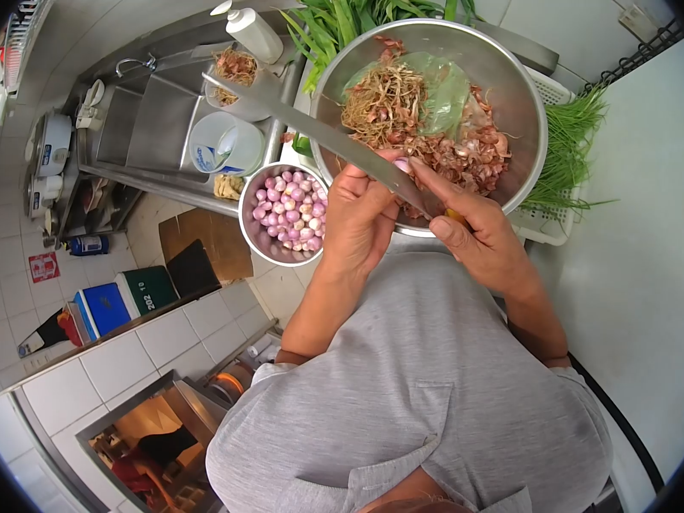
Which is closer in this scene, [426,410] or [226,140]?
[426,410]

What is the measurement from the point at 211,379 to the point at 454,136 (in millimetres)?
1190

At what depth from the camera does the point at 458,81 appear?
288 mm

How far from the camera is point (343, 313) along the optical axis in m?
0.34

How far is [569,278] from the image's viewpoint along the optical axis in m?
0.37

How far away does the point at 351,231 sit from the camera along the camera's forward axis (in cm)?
24.8

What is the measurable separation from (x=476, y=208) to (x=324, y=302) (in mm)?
211

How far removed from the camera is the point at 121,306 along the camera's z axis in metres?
1.29

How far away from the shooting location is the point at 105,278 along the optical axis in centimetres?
129.4

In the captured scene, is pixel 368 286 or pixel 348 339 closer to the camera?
pixel 348 339

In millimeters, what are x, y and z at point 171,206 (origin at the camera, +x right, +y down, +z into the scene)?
(-1334, -372, 1710)

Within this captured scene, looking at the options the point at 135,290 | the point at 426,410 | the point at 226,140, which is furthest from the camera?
the point at 135,290

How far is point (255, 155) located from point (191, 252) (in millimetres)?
1426

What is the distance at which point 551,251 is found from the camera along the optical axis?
44.9 cm

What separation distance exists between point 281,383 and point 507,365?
0.24 metres

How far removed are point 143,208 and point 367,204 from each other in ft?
7.06

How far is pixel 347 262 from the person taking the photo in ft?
0.90

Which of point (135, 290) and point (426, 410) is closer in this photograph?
point (426, 410)

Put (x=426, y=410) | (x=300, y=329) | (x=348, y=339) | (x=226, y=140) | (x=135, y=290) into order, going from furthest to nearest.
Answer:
(x=135, y=290), (x=226, y=140), (x=300, y=329), (x=348, y=339), (x=426, y=410)

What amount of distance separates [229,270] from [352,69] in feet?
5.11

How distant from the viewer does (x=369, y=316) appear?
334mm

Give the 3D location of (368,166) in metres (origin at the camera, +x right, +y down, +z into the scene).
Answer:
(0.018, -0.061, 0.173)

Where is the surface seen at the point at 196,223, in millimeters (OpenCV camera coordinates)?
(-1034, -227, 1655)
